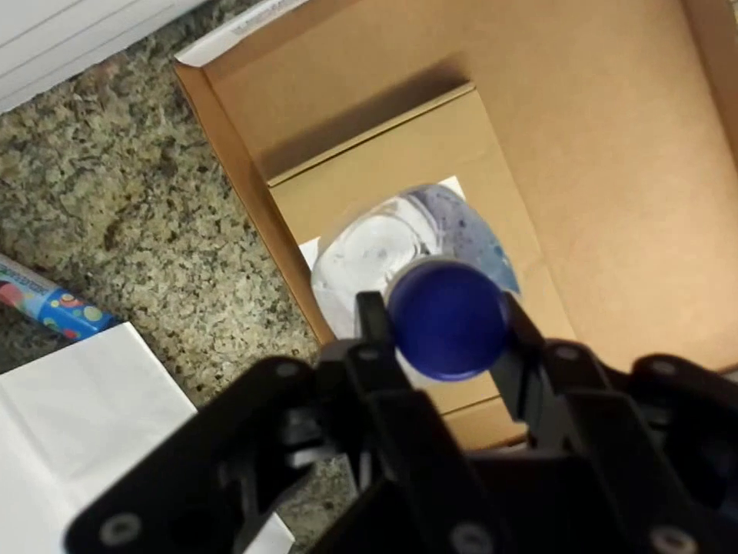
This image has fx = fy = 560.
Input: how far between the surface at (84,419) and the surface at (592,198)
Output: about 15.2 inches
Input: Which is the closer of the two, the surface at (533,110) or the surface at (277,298)?
Output: the surface at (533,110)
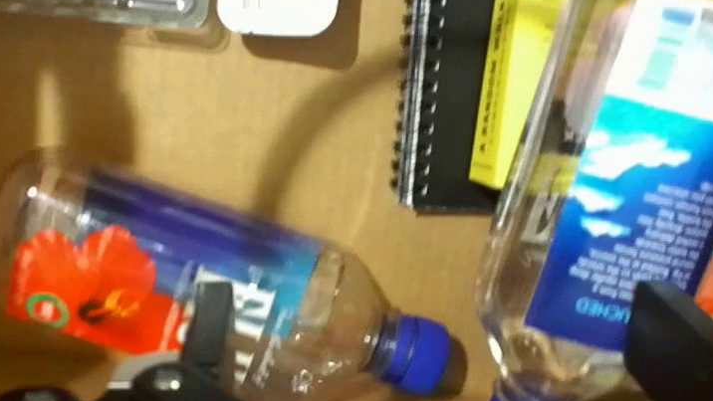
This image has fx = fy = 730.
Input: how far between the surface at (129,66) and the surface at (66,75)
Output: about 1.1 inches
Input: Which is the closer of the two, the surface at (129,66) or the surface at (629,15)?
Output: the surface at (629,15)
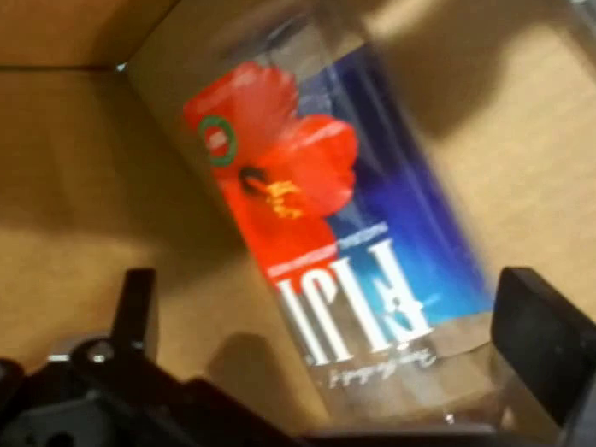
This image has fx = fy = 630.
Input: how far between the surface at (518,85) and the surface at (146,395)
Output: about 6.7 inches
Input: Which is the closer of the two, the surface at (518,85) or the surface at (146,395)?
Output: the surface at (146,395)
